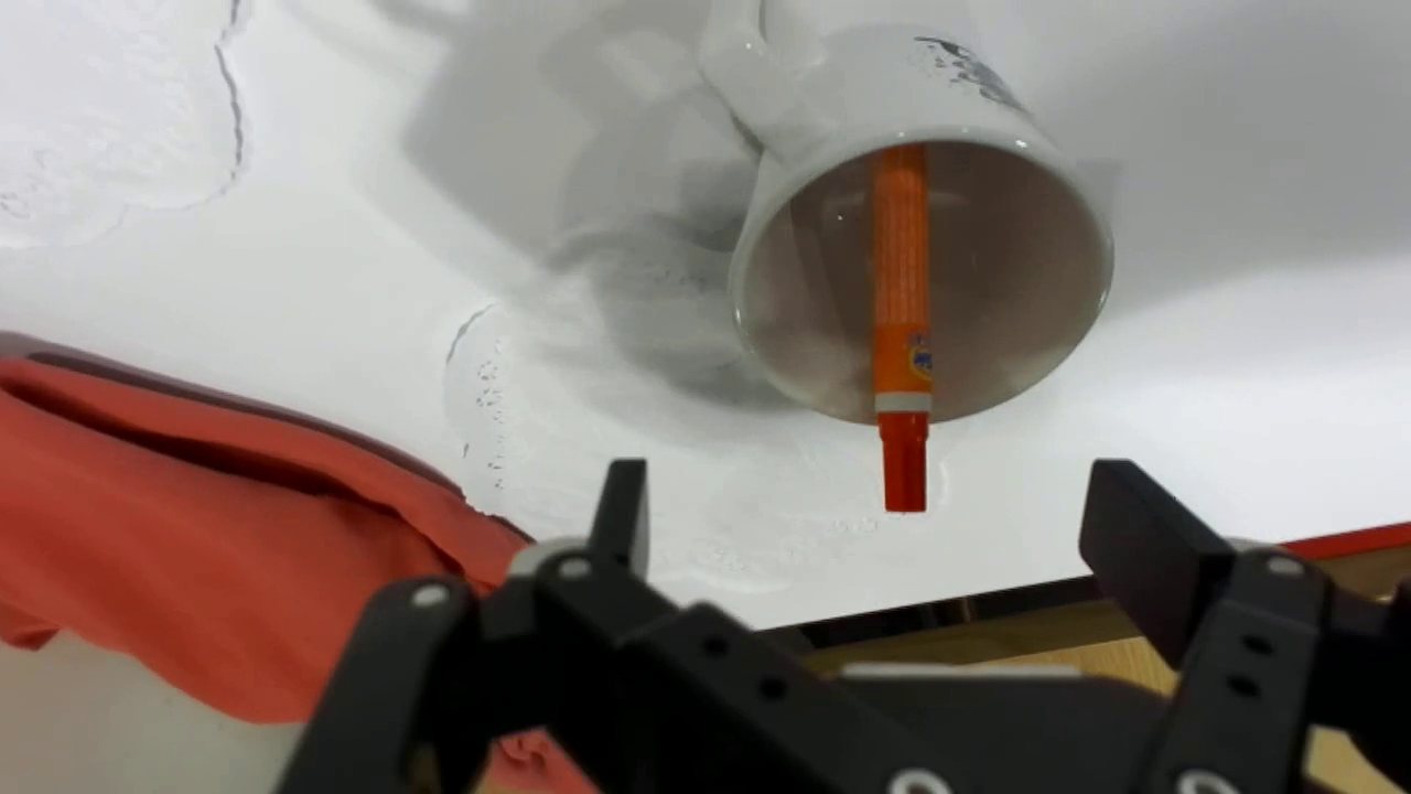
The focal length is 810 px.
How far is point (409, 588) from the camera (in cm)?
10.7
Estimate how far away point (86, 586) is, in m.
0.377
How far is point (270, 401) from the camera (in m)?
0.373
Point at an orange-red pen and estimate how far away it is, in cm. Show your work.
Position in the image: (898, 169)
Edge pixels: (874, 328), (929, 328)
Size in pixels = 929 − 874 = 55 px
True size ≈ 1.5 cm
Distance from the camera = focal length × true size ÷ size in pixels = 810 × 1.5 ÷ 55 = 22.1 cm
